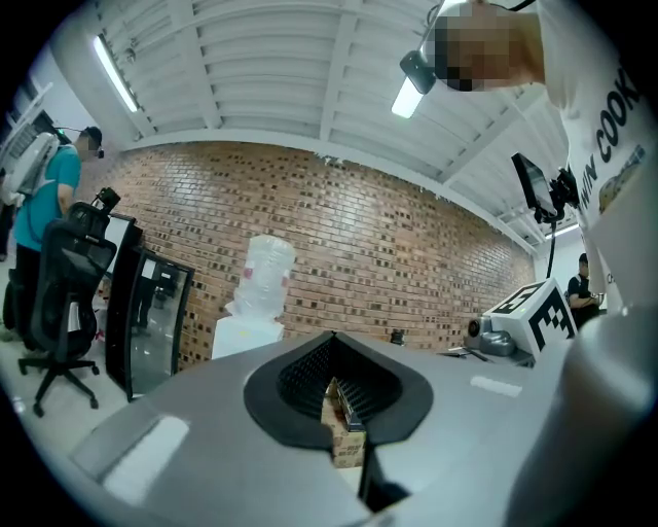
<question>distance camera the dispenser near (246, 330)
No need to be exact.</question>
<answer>2 ft</answer>
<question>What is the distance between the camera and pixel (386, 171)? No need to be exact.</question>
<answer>5 ft</answer>
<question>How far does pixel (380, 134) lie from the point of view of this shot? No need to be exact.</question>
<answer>5 ft</answer>
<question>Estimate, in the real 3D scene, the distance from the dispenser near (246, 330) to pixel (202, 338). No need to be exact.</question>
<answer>2 ft</answer>
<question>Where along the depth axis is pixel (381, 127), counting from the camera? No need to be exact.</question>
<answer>4 ft</answer>
